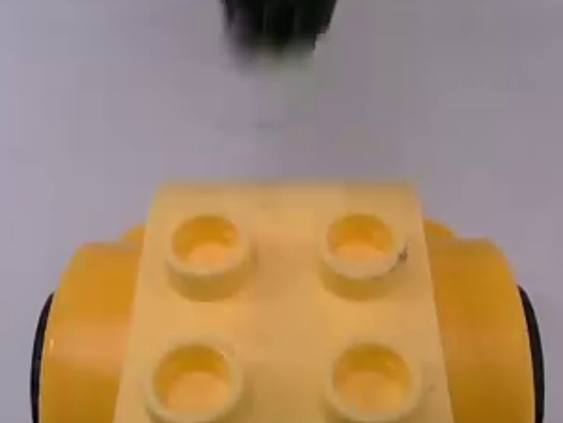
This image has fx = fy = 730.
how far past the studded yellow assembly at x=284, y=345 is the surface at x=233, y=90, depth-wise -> 0.089 metres.
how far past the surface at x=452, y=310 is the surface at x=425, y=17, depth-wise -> 0.092 metres.
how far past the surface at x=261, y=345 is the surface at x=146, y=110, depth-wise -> 0.086 metres.
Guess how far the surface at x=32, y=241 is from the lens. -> 0.134 metres.
